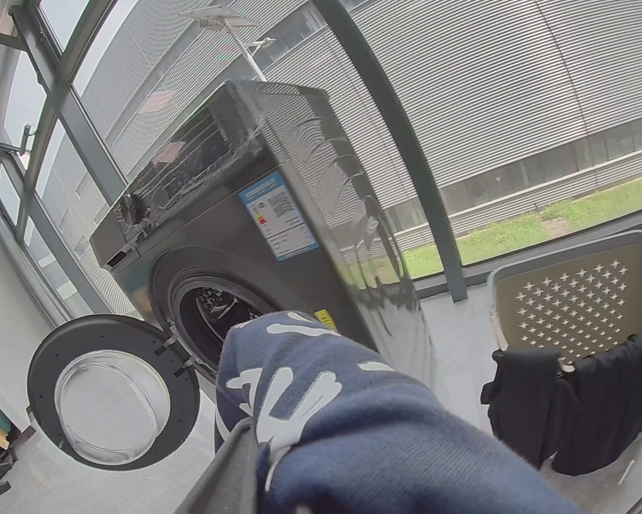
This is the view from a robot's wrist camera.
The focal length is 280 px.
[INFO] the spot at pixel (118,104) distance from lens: 120cm
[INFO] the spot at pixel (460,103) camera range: 86cm
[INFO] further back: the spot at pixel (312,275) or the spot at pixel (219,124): the spot at pixel (312,275)
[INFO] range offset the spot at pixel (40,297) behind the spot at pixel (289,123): 205cm
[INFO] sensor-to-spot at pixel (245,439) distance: 7cm
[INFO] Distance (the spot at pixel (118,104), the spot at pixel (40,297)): 311cm
